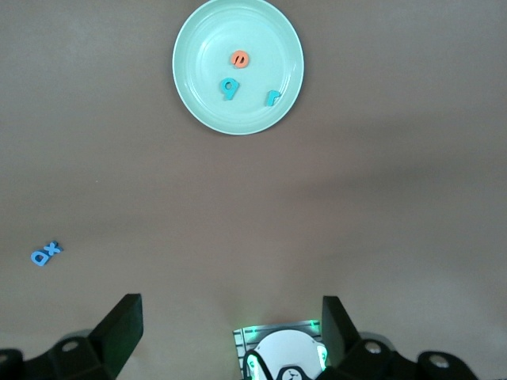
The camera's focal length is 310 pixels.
Question: Up or down relative to the camera picture to get the arm pointing at the blue plate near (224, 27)?
Answer: up

Question: fingertips to the blue plate, forward component along the approach axis only?
Answer: around 12.9 inches

Question: Which way, and how far, should the hand shift sideways to be centered on the blue plate?
Answer: left 1.3 inches

